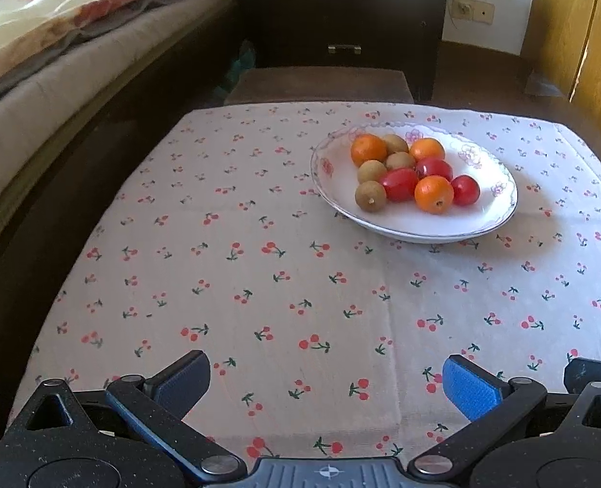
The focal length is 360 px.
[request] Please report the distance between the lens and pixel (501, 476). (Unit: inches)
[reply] 1.9 inches or so.
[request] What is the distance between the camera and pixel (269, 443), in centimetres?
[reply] Estimated at 18.0 centimetres.
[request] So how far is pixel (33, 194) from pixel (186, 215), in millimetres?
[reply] 156 millimetres or so.
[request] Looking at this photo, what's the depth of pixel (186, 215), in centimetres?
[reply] Roughly 31.6 centimetres from the viewpoint.
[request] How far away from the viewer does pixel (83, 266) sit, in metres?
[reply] 0.277 metres or so.
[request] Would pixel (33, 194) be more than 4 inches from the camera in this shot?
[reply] Yes
